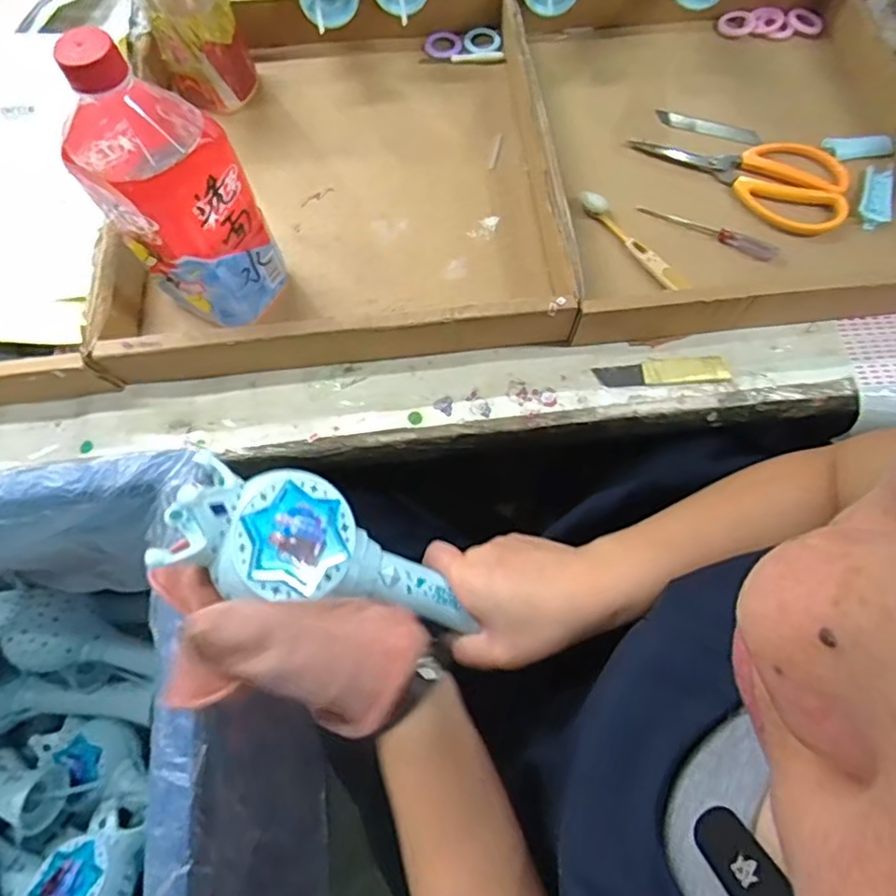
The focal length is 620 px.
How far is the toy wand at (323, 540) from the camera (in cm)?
35.5
